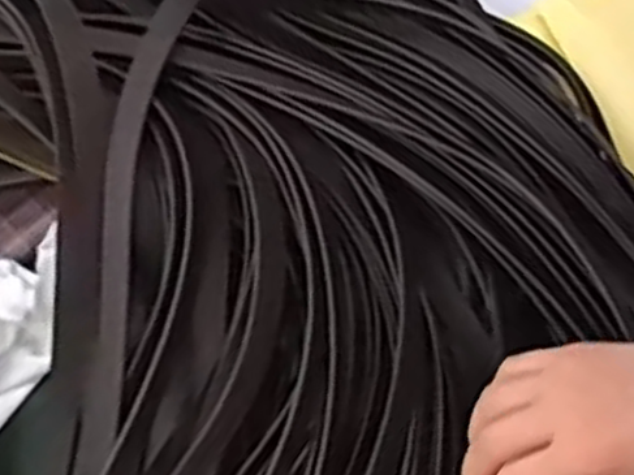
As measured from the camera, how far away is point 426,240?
58.2 cm

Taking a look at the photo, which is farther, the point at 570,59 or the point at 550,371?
the point at 570,59

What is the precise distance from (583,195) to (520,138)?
0.054 m

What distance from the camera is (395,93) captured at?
613 mm

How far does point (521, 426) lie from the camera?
45.3cm

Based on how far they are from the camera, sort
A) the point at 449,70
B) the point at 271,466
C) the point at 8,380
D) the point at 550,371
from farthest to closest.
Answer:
1. the point at 8,380
2. the point at 449,70
3. the point at 271,466
4. the point at 550,371

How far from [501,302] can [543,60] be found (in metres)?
0.175

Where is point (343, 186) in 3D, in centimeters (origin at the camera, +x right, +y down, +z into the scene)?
(1.6, -3.1, 58.4)

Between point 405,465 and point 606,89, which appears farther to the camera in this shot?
point 606,89

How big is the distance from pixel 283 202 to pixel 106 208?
111 millimetres

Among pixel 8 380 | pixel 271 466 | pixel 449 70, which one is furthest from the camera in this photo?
pixel 8 380

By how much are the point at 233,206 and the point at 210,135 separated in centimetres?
4.5

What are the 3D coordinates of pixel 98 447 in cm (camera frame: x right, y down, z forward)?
(-13.2, 12.7, 60.8)

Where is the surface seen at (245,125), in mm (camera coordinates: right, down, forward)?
(-43, -69, 587)

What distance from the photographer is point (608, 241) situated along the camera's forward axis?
0.560 metres

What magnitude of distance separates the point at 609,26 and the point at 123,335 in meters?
0.382

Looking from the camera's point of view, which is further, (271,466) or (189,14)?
(189,14)

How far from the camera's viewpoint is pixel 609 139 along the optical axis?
608 millimetres

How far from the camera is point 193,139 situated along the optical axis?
0.591 metres

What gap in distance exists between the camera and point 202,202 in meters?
0.598

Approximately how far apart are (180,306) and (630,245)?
11.07 inches

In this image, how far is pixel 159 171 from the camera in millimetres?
599

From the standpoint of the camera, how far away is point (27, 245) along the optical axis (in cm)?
70.2
